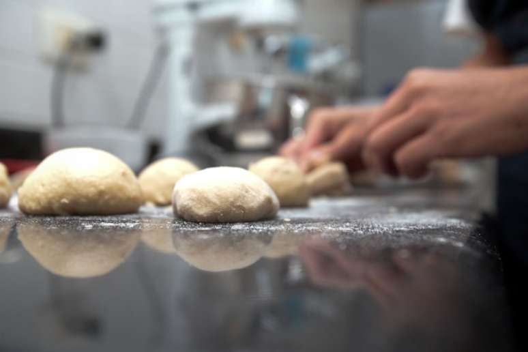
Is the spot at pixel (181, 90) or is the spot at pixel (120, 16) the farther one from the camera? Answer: spot at pixel (120, 16)
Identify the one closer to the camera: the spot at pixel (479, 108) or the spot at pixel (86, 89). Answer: spot at pixel (479, 108)
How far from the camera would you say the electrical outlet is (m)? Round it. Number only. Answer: 1.4
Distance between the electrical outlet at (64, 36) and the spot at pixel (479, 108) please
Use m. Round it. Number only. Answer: 0.8
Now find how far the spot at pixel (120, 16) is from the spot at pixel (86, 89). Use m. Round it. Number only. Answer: 0.2
